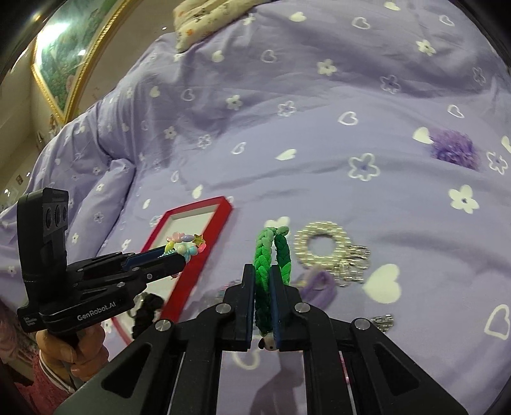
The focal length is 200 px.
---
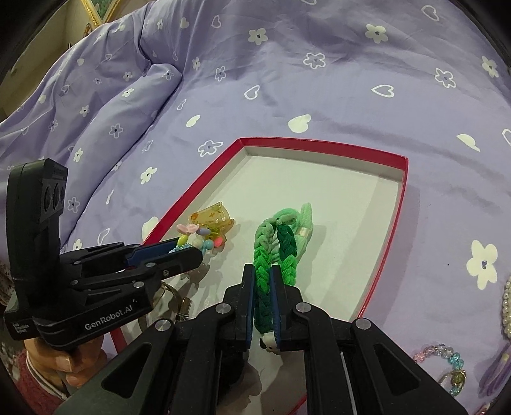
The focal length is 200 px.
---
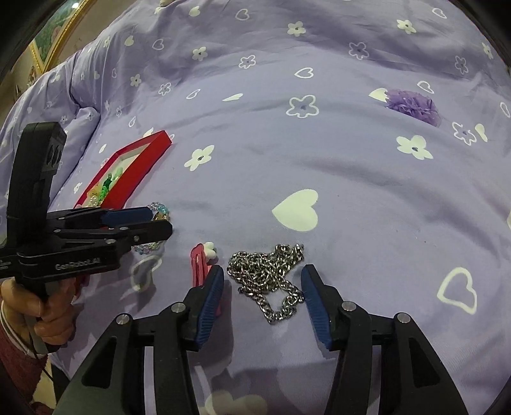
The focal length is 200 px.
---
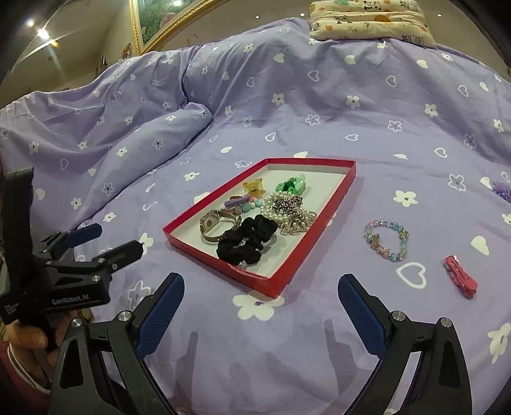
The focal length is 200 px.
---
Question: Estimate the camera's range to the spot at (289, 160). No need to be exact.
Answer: Approximately 408 millimetres

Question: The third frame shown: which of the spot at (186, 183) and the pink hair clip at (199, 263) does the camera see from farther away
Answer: The spot at (186, 183)

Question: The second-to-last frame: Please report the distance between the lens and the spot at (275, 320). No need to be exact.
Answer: Approximately 104 millimetres

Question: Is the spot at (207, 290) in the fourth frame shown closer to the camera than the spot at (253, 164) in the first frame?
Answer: Yes

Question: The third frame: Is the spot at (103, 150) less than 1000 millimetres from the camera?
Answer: Yes

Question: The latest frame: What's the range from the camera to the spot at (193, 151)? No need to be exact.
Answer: Approximately 663 millimetres

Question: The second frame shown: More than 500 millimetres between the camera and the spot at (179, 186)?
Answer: No

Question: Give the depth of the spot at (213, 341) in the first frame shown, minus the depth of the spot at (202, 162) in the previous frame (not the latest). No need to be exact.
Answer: -162 millimetres

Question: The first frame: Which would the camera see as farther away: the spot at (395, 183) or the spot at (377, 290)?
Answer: The spot at (395, 183)

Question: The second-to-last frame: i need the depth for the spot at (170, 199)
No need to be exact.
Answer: Approximately 197 millimetres

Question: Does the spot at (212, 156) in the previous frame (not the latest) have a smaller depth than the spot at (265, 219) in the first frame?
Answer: Yes

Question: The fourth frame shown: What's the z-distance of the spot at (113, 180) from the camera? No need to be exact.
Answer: Approximately 507 millimetres

